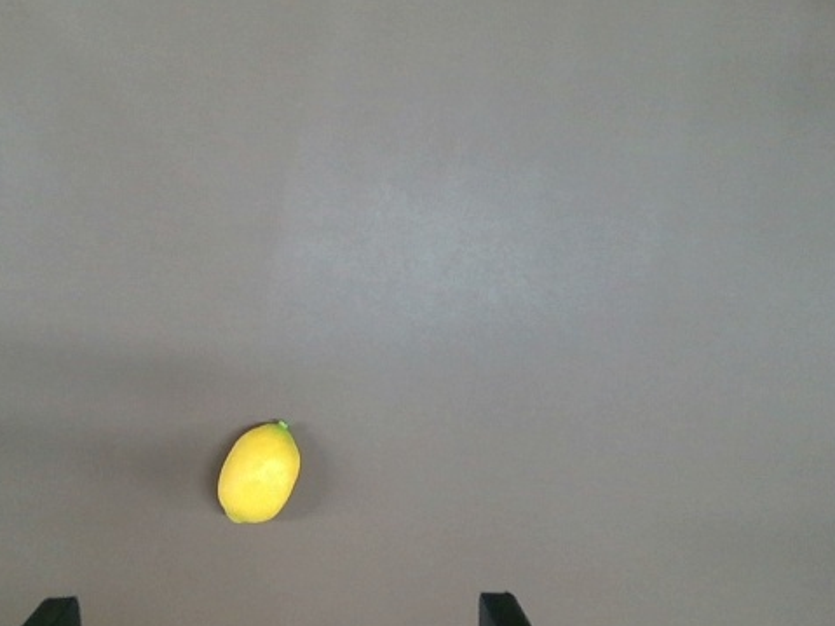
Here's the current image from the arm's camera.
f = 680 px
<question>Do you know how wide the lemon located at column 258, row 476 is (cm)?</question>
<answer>6.2 cm</answer>
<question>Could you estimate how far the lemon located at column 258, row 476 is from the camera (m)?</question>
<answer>0.530 m</answer>
